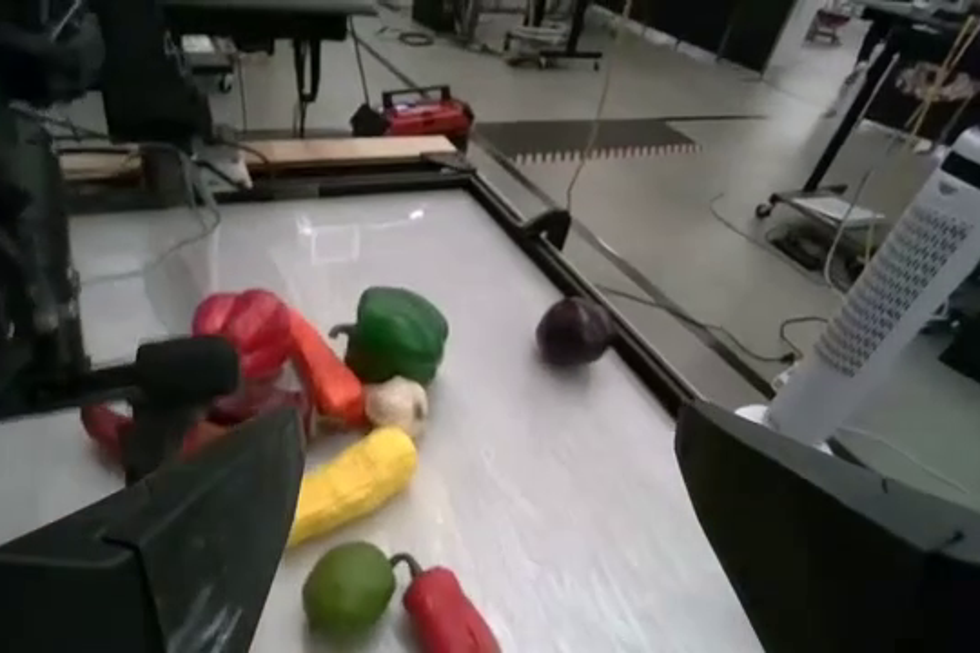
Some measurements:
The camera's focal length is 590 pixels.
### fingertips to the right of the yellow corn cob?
yes

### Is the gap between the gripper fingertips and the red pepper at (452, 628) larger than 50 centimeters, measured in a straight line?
no

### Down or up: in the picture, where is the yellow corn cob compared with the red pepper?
up

